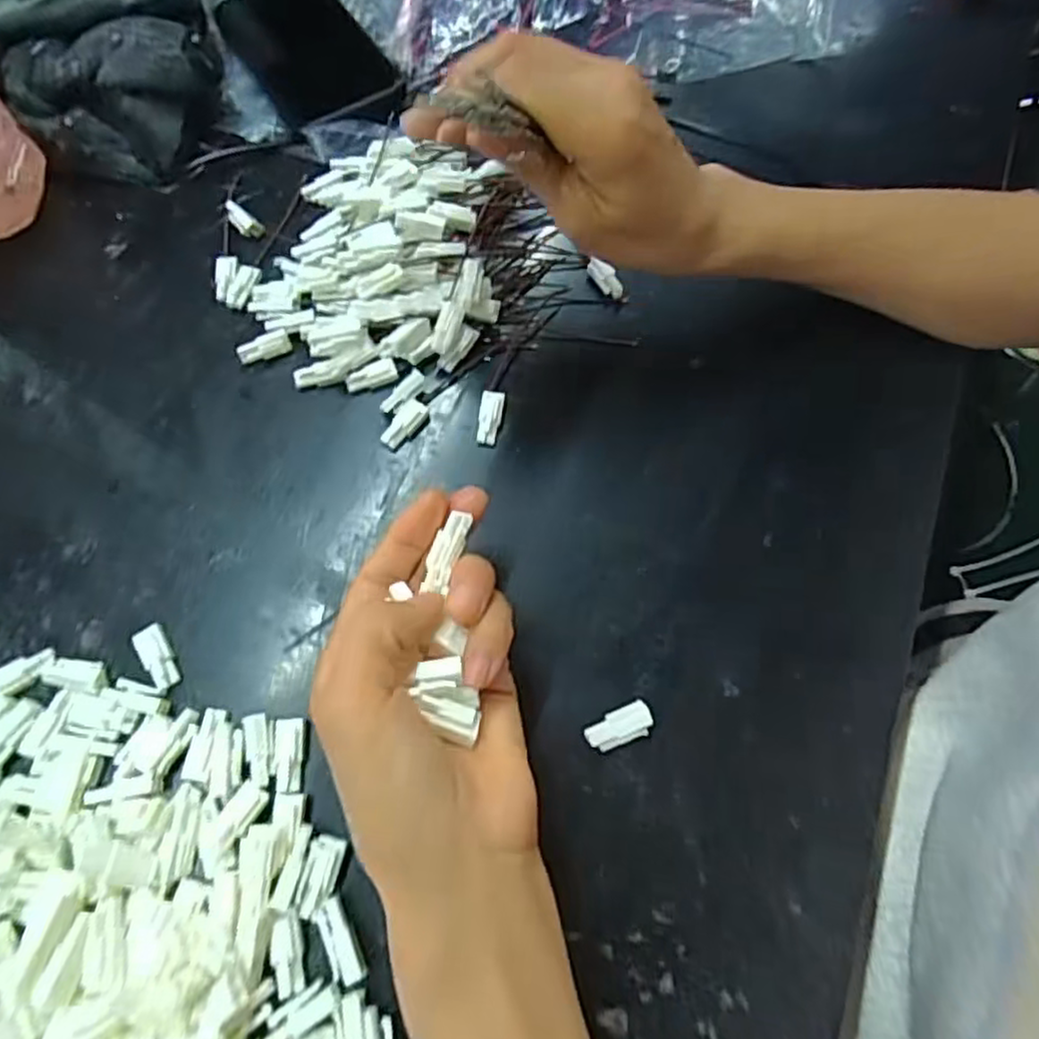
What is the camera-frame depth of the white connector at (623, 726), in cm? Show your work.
Edges: (587, 743), (652, 713)
Actual size across the line of sight ≈ 2.7 cm
Apparent size = √((652 − 587)² + (743 − 713)²) = 72 px
Focal length ≈ 710 px
Depth = focal length × actual size ÷ apparent size = 710 × 2.7 ÷ 72 = 26.6 cm
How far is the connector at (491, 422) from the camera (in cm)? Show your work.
Edges: (494, 391), (486, 447)
Actual size across the line of sight ≈ 2.7 cm
Apparent size = √((494 − 486)² + (447 − 391)²) = 57 px
Depth = focal length × actual size ÷ apparent size = 710 × 2.7 ÷ 57 = 33.6 cm
